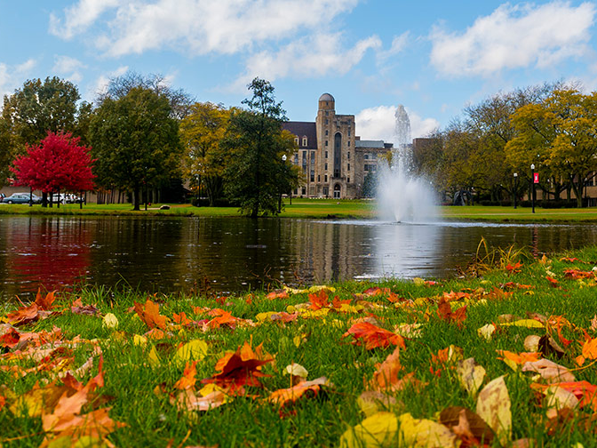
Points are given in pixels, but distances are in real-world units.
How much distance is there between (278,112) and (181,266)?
2606 cm

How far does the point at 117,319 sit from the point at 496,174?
193 ft

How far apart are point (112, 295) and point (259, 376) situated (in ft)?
15.0

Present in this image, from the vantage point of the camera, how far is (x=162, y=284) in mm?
7752

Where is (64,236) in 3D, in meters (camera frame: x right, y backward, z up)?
(-5.45, -16.28, -0.30)

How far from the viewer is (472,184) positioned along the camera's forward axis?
65.1 metres

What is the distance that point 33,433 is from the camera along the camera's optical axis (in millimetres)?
1520

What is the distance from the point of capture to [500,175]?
5909 cm

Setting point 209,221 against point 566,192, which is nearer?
point 209,221

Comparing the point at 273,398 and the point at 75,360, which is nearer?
the point at 273,398

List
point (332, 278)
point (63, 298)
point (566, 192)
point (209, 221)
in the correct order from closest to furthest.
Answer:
1. point (63, 298)
2. point (332, 278)
3. point (209, 221)
4. point (566, 192)

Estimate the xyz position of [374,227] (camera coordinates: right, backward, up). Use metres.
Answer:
(2.80, -23.90, -0.11)

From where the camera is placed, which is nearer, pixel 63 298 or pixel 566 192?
pixel 63 298

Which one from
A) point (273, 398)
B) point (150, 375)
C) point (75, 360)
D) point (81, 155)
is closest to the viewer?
point (273, 398)

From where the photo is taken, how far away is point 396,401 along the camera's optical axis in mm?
1619

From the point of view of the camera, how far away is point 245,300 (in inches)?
199

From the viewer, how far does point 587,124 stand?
160 feet

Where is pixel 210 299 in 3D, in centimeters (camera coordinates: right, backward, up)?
(-73, -569, -63)

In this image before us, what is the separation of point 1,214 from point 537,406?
3570 cm

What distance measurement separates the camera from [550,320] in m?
2.80

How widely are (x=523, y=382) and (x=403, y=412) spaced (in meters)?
0.40

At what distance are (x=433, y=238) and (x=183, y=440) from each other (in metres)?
15.7

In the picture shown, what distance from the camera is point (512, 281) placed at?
5.90 meters
